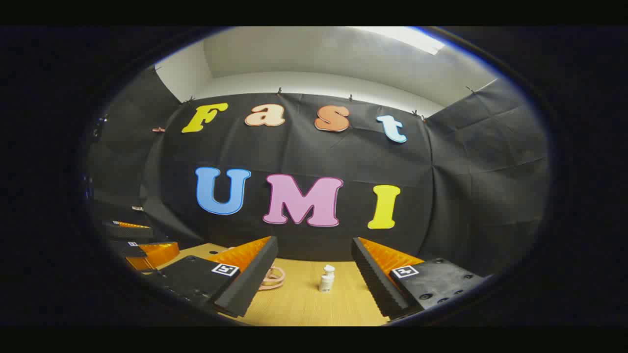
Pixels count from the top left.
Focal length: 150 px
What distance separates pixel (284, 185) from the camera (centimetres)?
69.7 centimetres from the camera.
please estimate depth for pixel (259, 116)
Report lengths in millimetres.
Roughly 713 millimetres.
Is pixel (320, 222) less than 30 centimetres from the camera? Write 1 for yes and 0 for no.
0
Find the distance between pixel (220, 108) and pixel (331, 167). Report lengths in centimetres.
Close to 83.4 centimetres.
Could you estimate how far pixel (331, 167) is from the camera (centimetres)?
Maybe 71.9 centimetres.
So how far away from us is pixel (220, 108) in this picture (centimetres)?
64.3 centimetres from the camera.
